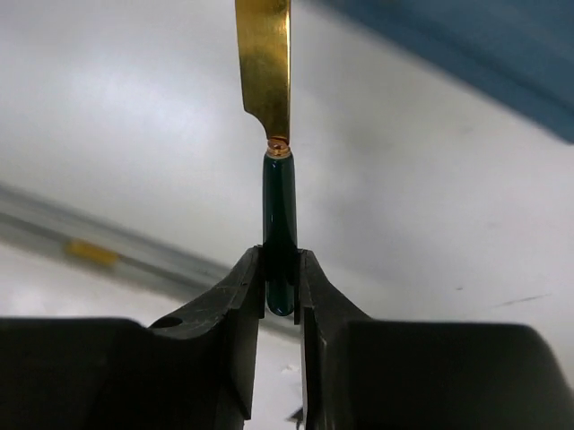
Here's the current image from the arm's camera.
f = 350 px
I need the actual distance from the gold-bladed knife at (278,207) to pixel (404,105), not the on-screen one. I need it in centimeters. A rough figure will do. Number only.

12

which of pixel (153,288) and the gold-bladed knife at (278,207) does the camera see from farther away

pixel (153,288)

Find the distance between pixel (404,105) and the camera. I need it in centimeters. A rough figure will do. Number only.

20

For this image, determine the depth of pixel (302,135). I need it in centimeters. A rough figure will do. Number only.

21

